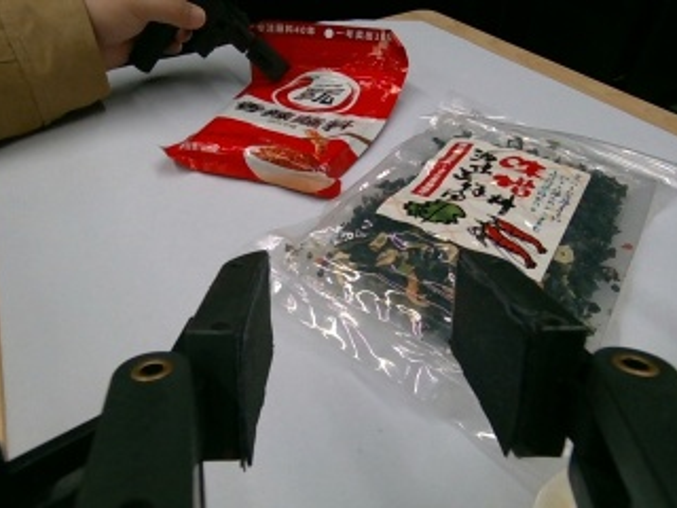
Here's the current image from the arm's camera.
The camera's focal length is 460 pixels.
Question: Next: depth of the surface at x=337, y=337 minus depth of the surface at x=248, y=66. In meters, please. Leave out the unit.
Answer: -0.254

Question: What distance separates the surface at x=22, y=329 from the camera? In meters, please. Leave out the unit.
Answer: 0.254

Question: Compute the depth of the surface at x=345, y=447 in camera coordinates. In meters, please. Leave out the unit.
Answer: 0.206

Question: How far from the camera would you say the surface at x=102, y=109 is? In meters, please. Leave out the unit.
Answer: 0.432

